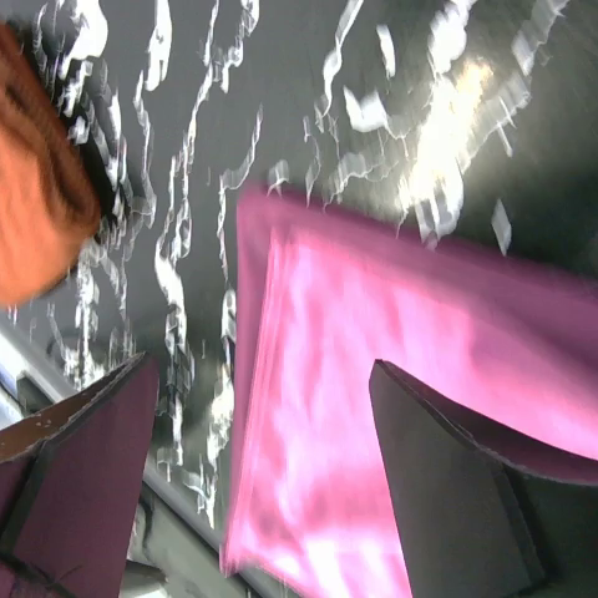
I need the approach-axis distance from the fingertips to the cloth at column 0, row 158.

approx. 174 millimetres

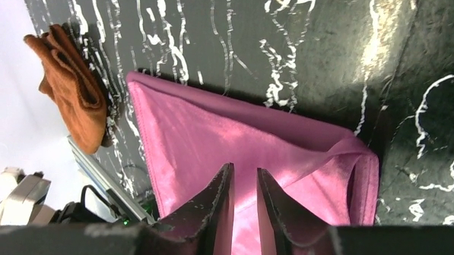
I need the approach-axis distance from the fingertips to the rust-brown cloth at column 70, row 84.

approx. 221 millimetres

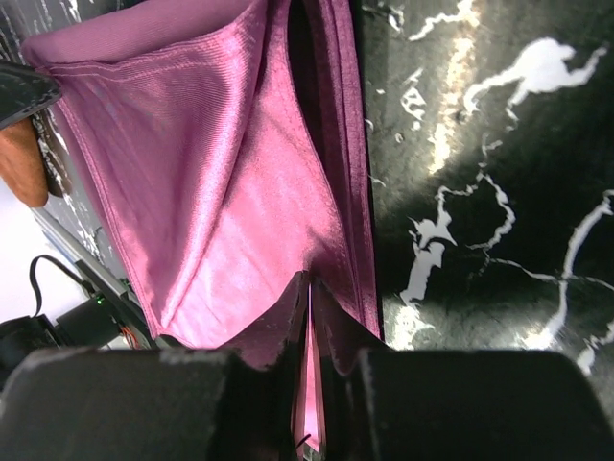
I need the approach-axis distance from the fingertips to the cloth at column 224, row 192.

approx. 32 millimetres

